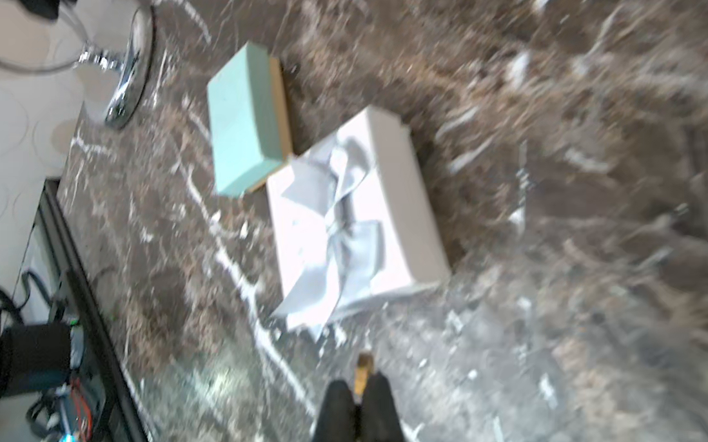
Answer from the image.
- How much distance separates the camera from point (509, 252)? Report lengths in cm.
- 18.0 cm
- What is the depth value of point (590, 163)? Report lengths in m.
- 0.160 m
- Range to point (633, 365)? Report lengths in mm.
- 151 mm
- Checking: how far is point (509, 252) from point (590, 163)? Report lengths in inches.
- 1.8 in
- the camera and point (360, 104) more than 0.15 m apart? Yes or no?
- yes
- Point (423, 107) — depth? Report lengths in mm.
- 210 mm
